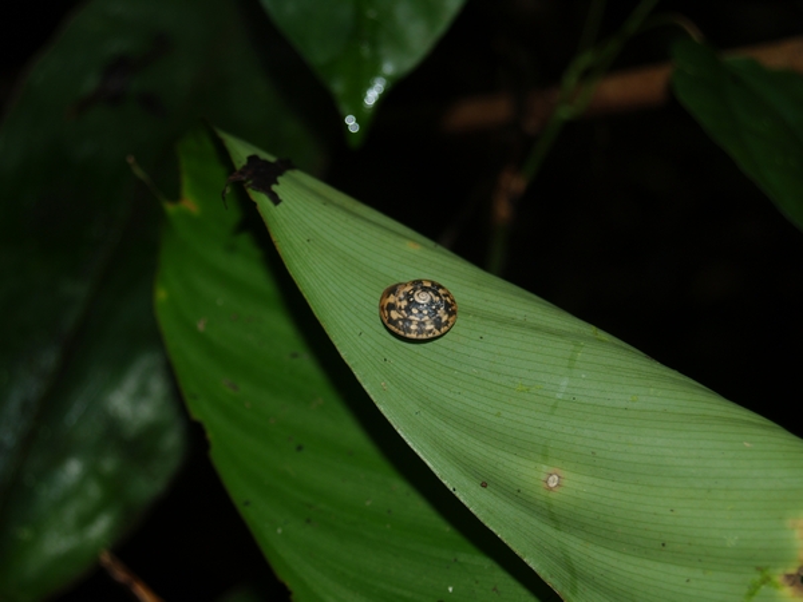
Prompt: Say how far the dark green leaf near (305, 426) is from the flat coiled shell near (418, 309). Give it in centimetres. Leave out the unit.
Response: 4.9

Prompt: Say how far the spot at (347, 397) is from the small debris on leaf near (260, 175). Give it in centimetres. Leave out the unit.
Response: 6.0

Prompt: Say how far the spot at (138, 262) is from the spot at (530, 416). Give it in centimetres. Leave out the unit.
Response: 16.4

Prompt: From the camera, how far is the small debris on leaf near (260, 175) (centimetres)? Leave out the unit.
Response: 21.2

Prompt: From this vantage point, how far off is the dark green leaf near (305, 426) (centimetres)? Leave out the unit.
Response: 23.8

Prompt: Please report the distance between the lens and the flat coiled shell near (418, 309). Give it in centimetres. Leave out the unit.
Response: 21.1

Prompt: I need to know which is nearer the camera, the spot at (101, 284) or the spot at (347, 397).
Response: spot at (347, 397)

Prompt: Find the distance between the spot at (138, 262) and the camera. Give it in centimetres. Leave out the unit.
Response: 31.2

